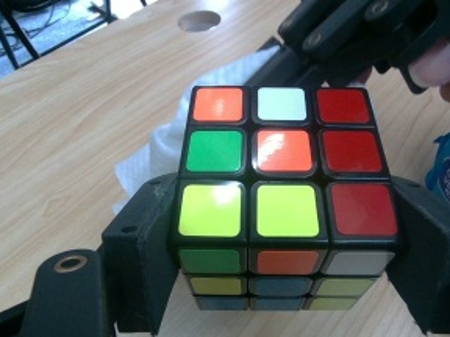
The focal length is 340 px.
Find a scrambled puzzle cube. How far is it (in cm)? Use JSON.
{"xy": [286, 236], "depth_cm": 7.2}
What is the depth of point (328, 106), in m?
0.094
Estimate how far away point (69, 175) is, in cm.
25.3
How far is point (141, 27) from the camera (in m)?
0.384
